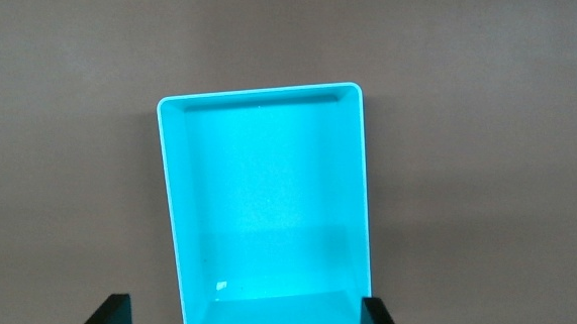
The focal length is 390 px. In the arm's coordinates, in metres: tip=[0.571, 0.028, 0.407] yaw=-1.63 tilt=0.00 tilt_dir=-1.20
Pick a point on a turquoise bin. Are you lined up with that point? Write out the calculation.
Turquoise bin: at (265, 164)
Going straight down, the gripper lands at: (264, 172)
Gap right in the picture ≈ 0.002 m
Gap up in the picture ≈ 0.012 m
Picture right, in the arm's axes = (cos(yaw), sin(yaw)) = (cos(-1.63), sin(-1.63)) = (-0.059, -0.998)
Picture up, in the arm's axes = (-sin(yaw), cos(yaw)) = (0.998, -0.059)
Move = gap right * picture right + gap up * picture up = 0.002 * (-0.059, -0.998) + 0.012 * (0.998, -0.059) = (0.012, -0.003) m
Target = tip + move = (0.571, 0.028) + (0.012, -0.003) = (0.583, 0.025) m
Length of the move = sqrt(0.012^2 + (-0.003)^2) = 0.012 m
Lined up (within 0.02 m)? 0.012 < 0.02, so yes
